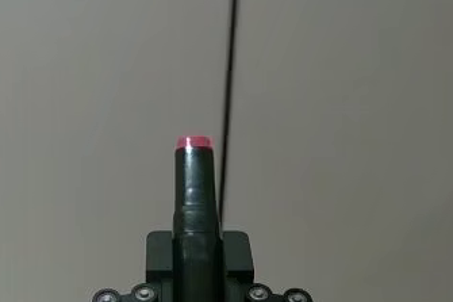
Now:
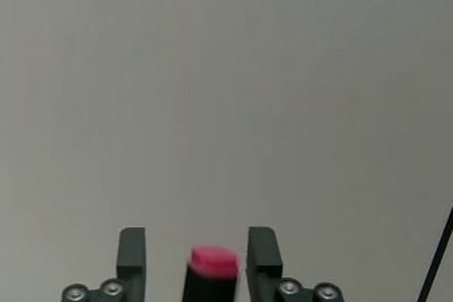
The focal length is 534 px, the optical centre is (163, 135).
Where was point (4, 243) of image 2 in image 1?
out of view
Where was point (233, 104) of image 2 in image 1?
[29, 208]
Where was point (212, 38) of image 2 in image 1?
[1, 160]
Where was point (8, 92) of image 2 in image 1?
out of view
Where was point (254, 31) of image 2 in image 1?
[31, 152]
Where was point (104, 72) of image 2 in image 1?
out of view
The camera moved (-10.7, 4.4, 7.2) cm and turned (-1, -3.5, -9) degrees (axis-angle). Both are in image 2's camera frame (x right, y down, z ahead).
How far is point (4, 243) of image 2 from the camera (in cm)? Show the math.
In image 1: out of view, so can't triangulate
Depth ≈ 33.2 cm
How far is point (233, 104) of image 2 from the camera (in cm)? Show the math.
In image 1: (29, 208)
Lens distortion: small
Without the rotation = (29, 208) rotated by (1, 3.5, 9) degrees = (54, 179)
Disparity in x = 54 - 233 = -179 px
Pixels from centre = 54 - 163 = -109 px
Depth = (focal length · move right - pixels from centre · move ahead) / disparity = (534 · (-10.7) - (-109) · 7.2) / (-179) = (-5713.8 - (-784.8)) / (-179) = -4929 / (-179) = 27.5 cm
